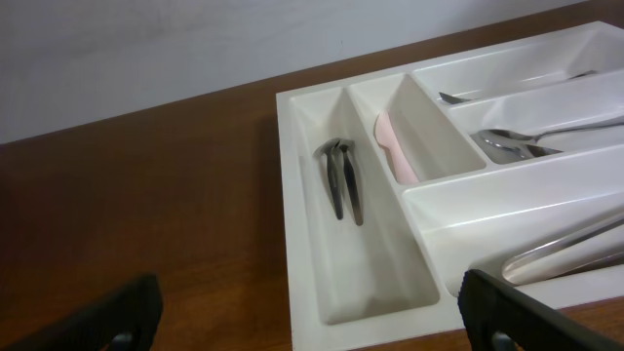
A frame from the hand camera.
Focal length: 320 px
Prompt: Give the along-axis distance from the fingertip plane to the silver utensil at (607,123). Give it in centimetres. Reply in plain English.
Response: The remaining forward travel before the fingers are even with the silver utensil at (607,123) is 25.7 cm.

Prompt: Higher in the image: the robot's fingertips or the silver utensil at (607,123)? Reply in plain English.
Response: In the image, the silver utensil at (607,123) appears higher than the robot's fingertips.

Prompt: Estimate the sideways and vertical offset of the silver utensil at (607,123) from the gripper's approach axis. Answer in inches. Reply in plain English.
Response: Aligning the claw with the silver utensil at (607,123) in the gripper's frame takes 12.4 in right and 1.0 in down.

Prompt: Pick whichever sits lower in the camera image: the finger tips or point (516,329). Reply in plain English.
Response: Point (516,329) is lower in the camera image.

